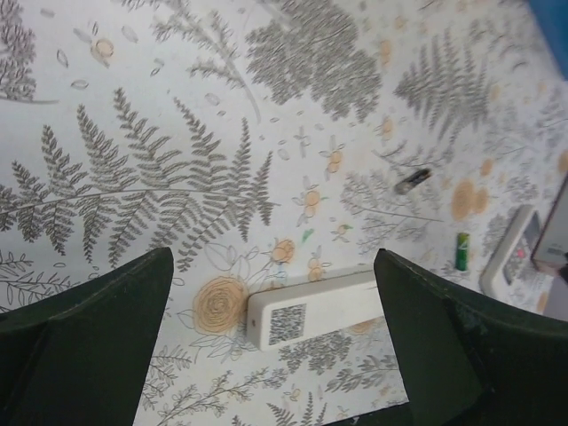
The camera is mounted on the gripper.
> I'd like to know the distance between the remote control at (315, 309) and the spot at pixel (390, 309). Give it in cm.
12.0
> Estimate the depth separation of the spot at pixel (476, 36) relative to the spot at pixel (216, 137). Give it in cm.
12.9
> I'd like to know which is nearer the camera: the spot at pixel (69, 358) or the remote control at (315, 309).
spot at pixel (69, 358)
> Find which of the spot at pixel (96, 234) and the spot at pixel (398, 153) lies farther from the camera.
spot at pixel (398, 153)
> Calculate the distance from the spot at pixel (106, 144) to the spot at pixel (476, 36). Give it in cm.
35.0
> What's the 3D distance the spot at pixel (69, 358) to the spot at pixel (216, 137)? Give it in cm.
15.0
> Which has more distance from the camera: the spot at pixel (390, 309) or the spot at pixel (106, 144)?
spot at pixel (106, 144)
